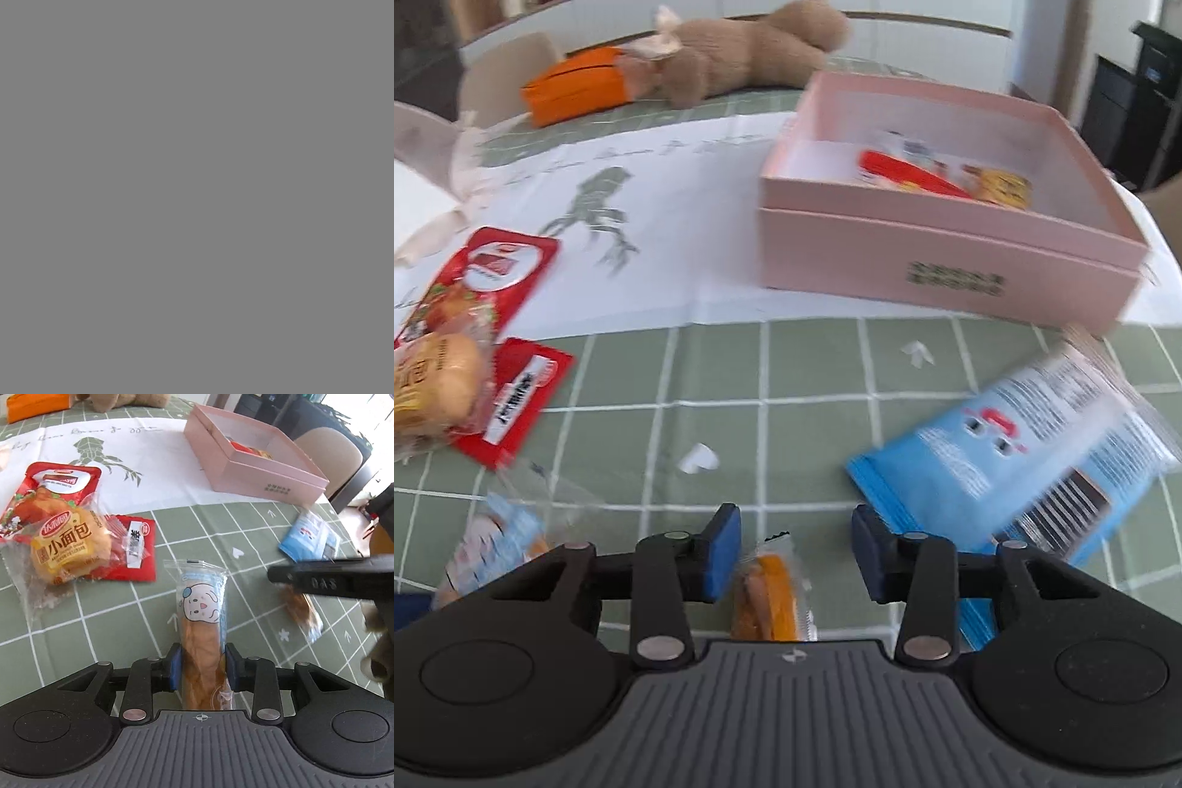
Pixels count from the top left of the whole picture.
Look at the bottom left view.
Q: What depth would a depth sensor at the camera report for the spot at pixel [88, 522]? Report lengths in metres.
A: 0.152
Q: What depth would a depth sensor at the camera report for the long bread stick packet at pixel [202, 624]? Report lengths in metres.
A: 0.132
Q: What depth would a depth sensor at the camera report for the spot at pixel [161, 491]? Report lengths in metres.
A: 0.253
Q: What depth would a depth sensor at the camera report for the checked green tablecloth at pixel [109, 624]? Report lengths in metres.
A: 0.164
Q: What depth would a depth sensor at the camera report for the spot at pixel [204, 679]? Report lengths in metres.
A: 0.120
